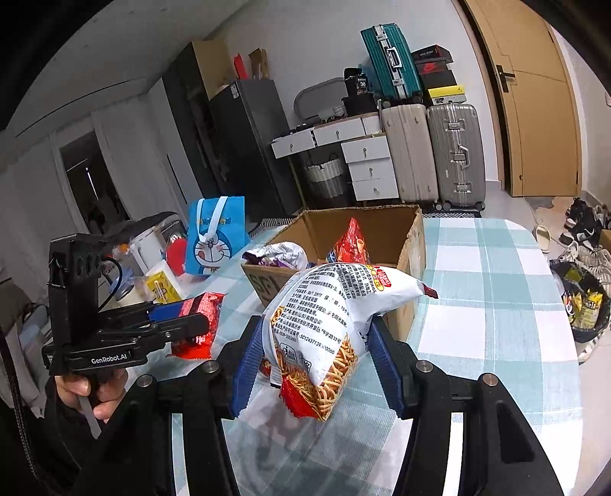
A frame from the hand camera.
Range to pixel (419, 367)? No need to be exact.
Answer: Estimated at 70 millimetres.
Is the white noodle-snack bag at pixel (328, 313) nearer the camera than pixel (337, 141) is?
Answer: Yes
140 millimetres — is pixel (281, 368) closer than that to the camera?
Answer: Yes
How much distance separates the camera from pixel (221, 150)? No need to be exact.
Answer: I'd say 2119 millimetres.
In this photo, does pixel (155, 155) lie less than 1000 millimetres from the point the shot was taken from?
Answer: No
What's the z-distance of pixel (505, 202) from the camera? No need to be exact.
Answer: Pixel (505, 202) sits about 1307 millimetres away.
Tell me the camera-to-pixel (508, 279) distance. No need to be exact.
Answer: Pixel (508, 279) sits about 253 millimetres away.
